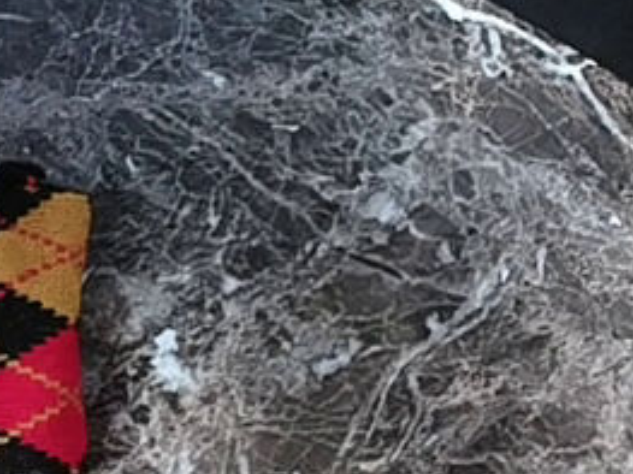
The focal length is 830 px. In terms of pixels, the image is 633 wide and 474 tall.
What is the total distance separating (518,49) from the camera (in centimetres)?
28.1

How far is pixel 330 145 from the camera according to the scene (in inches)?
10.22

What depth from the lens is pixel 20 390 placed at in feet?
0.609

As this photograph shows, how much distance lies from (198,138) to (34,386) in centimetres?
10.1

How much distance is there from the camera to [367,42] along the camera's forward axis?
0.276m

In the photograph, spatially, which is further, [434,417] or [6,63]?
[6,63]

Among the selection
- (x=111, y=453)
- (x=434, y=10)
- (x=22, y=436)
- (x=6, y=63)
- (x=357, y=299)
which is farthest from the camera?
(x=434, y=10)

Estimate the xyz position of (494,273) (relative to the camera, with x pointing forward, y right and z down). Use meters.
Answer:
(0.248, 0.054, 0.011)

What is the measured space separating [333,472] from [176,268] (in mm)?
75

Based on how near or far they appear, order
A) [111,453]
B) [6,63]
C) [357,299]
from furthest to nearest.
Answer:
[6,63] → [357,299] → [111,453]

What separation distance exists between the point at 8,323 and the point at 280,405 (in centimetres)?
7.9

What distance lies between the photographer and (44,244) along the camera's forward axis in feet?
0.652

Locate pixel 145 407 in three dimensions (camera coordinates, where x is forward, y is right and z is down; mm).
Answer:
(224, -48, 48)

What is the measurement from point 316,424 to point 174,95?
0.114m

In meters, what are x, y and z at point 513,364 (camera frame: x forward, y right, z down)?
(0.237, 0.058, 0.038)

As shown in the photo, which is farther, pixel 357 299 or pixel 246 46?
pixel 246 46

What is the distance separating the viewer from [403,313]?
0.240 meters

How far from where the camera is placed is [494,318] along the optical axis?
242mm

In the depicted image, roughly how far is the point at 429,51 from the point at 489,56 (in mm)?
22

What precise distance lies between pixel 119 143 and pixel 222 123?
33mm

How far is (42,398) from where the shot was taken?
0.187 m

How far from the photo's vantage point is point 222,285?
23.9 cm

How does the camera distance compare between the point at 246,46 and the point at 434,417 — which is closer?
the point at 434,417
